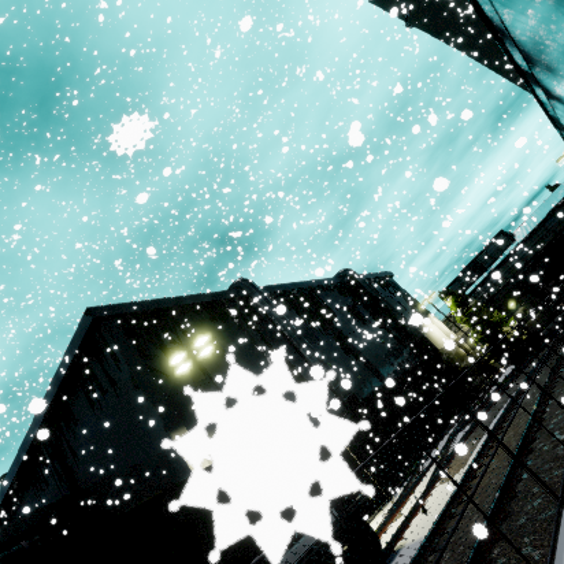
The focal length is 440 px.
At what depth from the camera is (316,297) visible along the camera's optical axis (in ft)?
133

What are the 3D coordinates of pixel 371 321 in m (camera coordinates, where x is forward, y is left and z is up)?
(43.51, -8.30, -3.70)

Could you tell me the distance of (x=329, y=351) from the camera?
3444cm

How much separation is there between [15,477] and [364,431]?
2302 cm

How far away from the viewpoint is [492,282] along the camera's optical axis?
52.6m

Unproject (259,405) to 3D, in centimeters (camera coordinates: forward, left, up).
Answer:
(47, 3, -13)

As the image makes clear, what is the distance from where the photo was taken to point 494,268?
52.1 m

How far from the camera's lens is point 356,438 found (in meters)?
28.1

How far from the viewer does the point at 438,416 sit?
3624 cm

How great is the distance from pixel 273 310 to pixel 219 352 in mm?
4420

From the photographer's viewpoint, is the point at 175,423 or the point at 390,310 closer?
the point at 175,423

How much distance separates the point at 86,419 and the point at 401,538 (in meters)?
18.6

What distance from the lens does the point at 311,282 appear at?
131 feet

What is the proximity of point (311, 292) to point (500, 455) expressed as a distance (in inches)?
1121

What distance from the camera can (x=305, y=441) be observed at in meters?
0.45

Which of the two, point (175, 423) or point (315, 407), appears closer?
point (315, 407)

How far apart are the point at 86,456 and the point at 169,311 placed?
9.41 meters

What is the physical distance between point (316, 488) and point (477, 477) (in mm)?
4134

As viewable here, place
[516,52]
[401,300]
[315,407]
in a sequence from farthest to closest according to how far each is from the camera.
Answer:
[401,300]
[516,52]
[315,407]

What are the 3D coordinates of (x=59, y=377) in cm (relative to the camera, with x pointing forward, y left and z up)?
(2359, 1256, -535)

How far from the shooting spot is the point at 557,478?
8.03 m

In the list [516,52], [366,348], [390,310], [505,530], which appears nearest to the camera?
[516,52]

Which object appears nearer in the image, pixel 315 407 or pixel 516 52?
pixel 315 407
